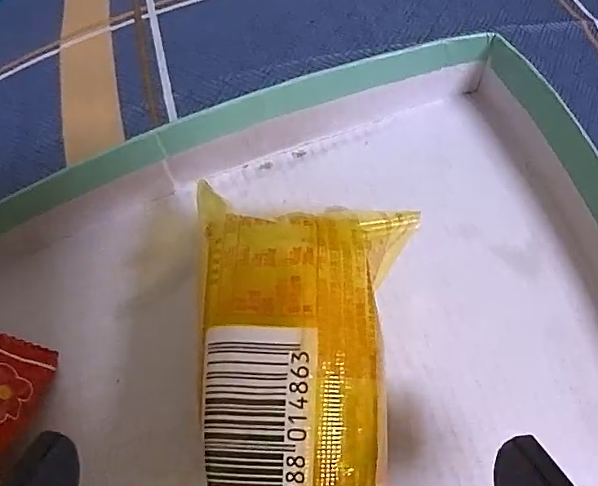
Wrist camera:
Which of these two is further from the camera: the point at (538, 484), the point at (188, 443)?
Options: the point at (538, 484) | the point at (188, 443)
the point at (188, 443)
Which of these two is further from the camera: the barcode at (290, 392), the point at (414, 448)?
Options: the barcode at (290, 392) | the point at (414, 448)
the point at (414, 448)
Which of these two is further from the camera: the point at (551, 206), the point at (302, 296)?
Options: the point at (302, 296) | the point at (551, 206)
the point at (551, 206)
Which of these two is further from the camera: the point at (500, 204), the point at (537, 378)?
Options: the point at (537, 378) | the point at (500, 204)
the point at (500, 204)
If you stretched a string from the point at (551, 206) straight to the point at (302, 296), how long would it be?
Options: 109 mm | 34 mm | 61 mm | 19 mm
109 mm
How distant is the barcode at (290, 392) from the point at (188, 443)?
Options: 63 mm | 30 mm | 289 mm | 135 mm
63 mm
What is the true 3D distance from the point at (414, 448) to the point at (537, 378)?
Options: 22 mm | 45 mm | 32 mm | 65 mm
45 mm
